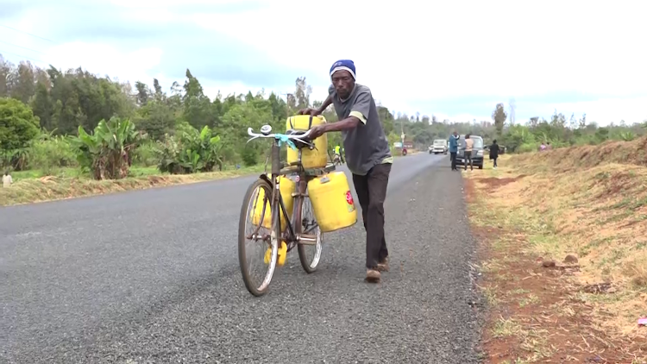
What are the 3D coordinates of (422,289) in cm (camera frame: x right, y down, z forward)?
(84, 91, 450)

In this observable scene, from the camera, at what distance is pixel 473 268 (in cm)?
528

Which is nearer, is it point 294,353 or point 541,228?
point 294,353

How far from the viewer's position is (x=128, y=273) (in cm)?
500

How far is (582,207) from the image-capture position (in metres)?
8.45

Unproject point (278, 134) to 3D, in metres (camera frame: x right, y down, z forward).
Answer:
(-0.37, -0.39, 4.31)

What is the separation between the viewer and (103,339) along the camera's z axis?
333 centimetres

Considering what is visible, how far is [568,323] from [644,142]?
11.8 metres

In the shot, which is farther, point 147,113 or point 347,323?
point 147,113

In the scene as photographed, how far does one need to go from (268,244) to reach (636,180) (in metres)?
6.85

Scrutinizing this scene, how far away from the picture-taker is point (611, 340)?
327 centimetres

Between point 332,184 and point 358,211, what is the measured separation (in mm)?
5129

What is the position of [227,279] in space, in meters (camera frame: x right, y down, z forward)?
(-0.87, 0.88, 4.80)

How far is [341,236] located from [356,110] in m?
2.92

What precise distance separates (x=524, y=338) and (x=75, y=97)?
2454 inches

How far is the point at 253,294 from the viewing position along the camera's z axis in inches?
165

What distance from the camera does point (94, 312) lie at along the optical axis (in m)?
3.86

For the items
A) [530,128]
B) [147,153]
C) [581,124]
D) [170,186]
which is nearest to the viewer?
[170,186]

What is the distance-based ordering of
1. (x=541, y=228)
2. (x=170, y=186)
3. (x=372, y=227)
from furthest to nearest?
(x=170, y=186) → (x=541, y=228) → (x=372, y=227)

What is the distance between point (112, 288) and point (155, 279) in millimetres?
391

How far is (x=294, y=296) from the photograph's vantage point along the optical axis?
4.29m

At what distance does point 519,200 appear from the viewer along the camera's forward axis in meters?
11.4

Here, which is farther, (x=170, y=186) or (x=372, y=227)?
(x=170, y=186)
